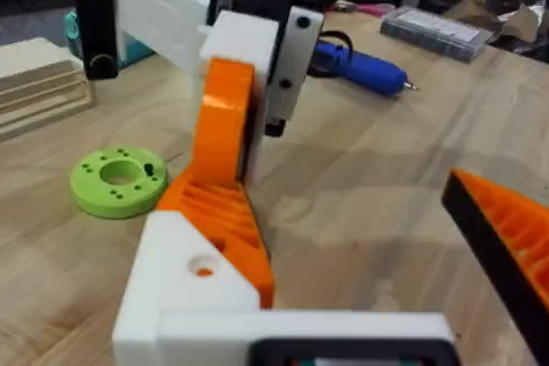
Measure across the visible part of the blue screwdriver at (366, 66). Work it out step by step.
Physical size ≈ 4.4 cm
Edge pixels: (360, 84), (371, 56)
Apparent size = √((371 − 360)² + (84 − 56)²) = 30 px
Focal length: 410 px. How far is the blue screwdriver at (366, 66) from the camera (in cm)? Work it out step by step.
Depth = focal length × physical size / apparent size = 410 × 4.4 / 30 = 60.1 cm
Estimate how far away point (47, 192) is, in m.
0.39
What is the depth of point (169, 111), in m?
0.53
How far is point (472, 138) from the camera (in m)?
0.56
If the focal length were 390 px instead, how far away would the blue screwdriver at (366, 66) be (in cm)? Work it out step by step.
Depth = focal length × physical size / apparent size = 390 × 4.4 / 30 = 57.2 cm
